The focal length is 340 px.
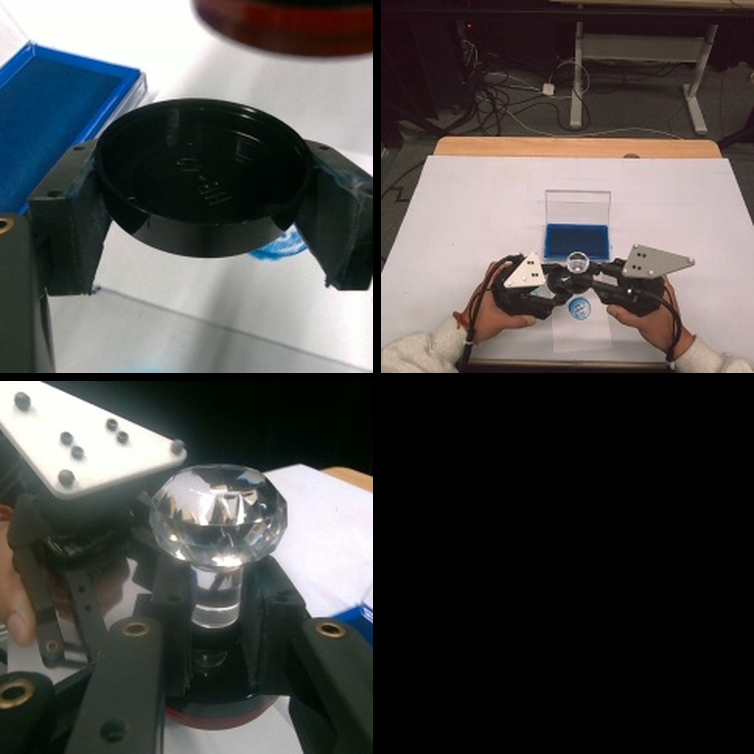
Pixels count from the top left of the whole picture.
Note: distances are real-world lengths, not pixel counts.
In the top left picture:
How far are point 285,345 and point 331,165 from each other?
78mm

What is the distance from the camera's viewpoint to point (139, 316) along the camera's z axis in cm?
13.8

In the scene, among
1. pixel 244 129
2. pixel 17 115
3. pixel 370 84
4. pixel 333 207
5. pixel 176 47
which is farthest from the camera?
pixel 176 47

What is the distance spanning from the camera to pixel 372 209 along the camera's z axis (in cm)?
7.4

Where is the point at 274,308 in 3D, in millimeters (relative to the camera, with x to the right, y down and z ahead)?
(36, 50, 137)

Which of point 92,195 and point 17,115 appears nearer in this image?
point 92,195

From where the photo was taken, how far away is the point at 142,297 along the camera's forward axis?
5.58 inches

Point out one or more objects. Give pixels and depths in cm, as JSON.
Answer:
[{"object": "black cap", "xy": [201, 182], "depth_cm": 10.4}]

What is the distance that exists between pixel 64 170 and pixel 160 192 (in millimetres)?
29

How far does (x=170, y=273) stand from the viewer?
14.7 cm

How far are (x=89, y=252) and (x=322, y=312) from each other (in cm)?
10.1

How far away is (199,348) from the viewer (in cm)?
13.0

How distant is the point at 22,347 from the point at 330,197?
7.4cm

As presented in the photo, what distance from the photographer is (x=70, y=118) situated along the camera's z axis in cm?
18.3

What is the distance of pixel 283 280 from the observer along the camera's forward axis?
0.144m

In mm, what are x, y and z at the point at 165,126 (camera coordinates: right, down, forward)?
(-7, -20, 111)

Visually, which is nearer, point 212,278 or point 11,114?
point 212,278

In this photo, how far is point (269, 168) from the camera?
0.106 meters
